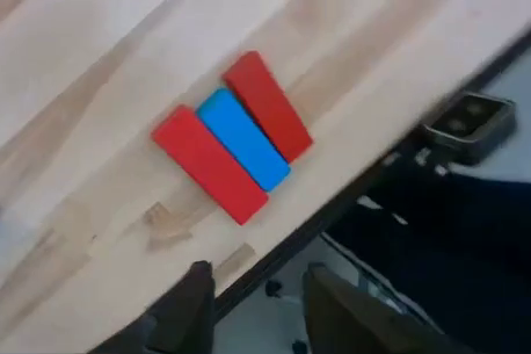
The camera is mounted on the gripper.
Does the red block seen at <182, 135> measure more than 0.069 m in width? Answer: Nope
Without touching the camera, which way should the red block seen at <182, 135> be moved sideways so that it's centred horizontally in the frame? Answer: Right
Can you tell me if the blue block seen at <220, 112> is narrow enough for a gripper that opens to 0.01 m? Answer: Nope
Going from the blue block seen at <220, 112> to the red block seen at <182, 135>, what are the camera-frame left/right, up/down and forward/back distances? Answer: 0.024 m left; 0.015 m down; 0.002 m back
